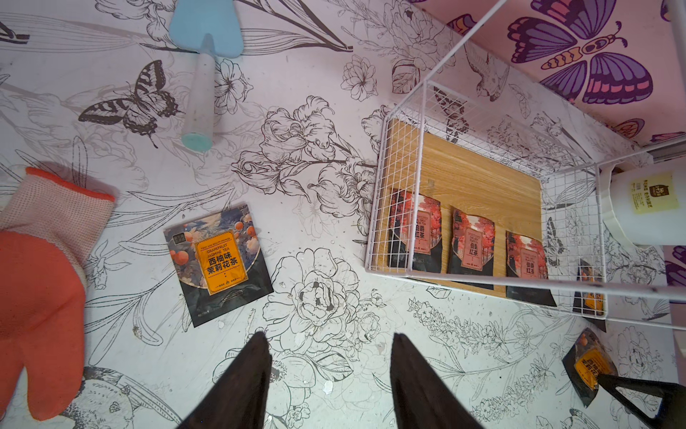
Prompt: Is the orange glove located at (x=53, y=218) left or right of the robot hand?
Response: Left

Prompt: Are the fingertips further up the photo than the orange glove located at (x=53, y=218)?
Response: No

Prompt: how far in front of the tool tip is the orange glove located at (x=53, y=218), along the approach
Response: About 11.2 centimetres

